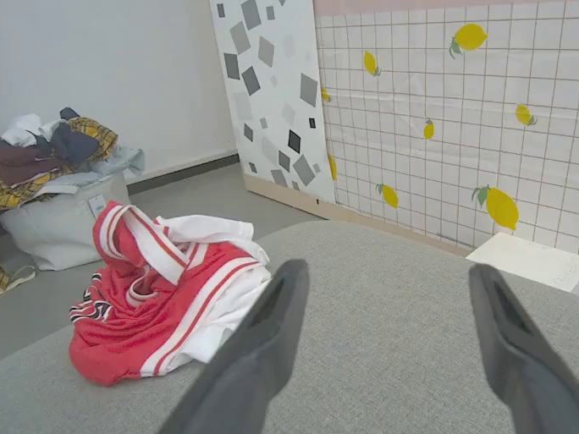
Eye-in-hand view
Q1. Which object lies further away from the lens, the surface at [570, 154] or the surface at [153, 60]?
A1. The surface at [153, 60].

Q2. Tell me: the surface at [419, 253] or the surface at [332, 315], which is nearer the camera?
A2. The surface at [332, 315].

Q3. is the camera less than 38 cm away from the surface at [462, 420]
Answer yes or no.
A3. Yes.

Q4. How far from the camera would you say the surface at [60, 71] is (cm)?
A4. 173.0 cm.

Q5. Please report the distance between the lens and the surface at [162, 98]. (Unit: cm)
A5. 195.2 cm.

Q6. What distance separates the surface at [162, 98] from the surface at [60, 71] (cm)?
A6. 37.3 cm.

